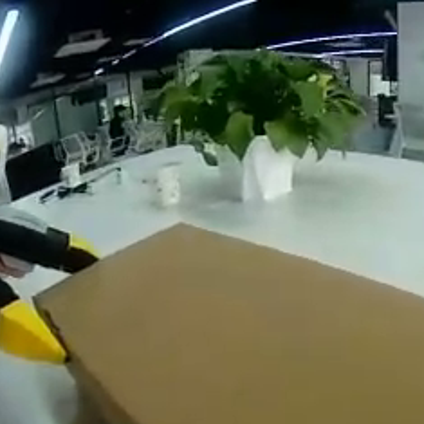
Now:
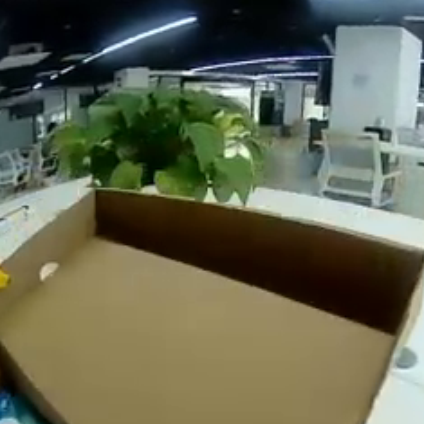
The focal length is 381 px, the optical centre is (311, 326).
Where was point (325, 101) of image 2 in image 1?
[392, 77]
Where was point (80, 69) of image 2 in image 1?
[141, 53]
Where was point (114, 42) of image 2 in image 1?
[175, 25]
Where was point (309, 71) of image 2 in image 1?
[374, 48]
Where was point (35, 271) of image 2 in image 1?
moved
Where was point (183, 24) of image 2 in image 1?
[243, 5]
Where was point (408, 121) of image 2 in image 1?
out of view
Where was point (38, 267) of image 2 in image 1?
moved
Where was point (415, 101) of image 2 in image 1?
out of view
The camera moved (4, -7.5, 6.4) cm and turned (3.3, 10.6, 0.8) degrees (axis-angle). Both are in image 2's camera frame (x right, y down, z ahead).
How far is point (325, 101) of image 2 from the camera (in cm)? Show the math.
In image 1: (392, 77)
Lens distortion: too large to triangulate
Depth ≈ 496.2 cm
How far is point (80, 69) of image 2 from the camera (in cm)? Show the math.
In image 1: (141, 53)
Lens distortion: too large to triangulate
Depth ≈ 456.0 cm
